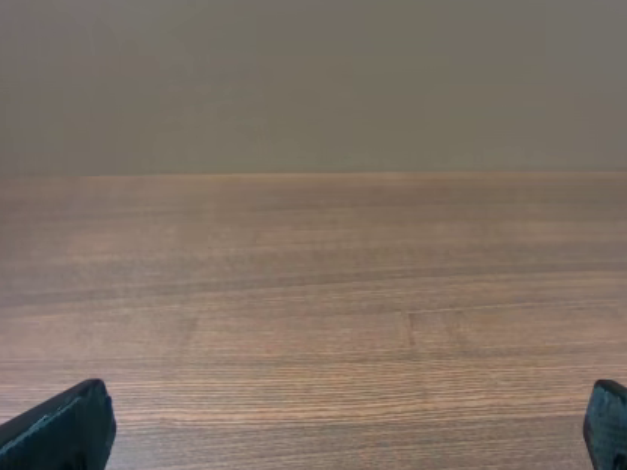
The camera's distance to the plain beige wall at [353, 64] comes out to 545 mm.
The spot at [591, 332] and the spot at [241, 3] differ in depth, and the closer of them is the spot at [591, 332].
Between the spot at [125, 390] and the spot at [550, 207], the more distant from the lens is the spot at [550, 207].
Comparing the spot at [9, 318] with the spot at [386, 95], the object at greater depth is the spot at [386, 95].
The distance between the lens and the spot at [198, 229] is 499 mm.
The Euclidean distance from the spot at [125, 390] to the spot at [9, 318] measures 132 mm.
